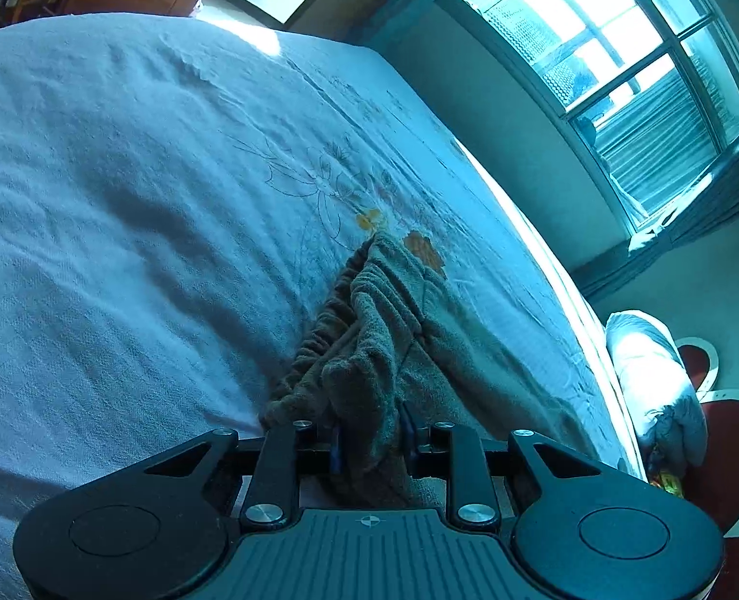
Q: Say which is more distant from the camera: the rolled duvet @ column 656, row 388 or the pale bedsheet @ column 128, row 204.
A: The rolled duvet.
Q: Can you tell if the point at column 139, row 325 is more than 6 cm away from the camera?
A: Yes.
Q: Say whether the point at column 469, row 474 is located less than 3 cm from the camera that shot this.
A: No.
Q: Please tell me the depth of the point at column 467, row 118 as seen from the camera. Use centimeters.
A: 145.1 cm.
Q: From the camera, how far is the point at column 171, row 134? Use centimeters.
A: 17.5 cm.
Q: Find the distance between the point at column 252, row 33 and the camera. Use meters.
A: 0.359 m.
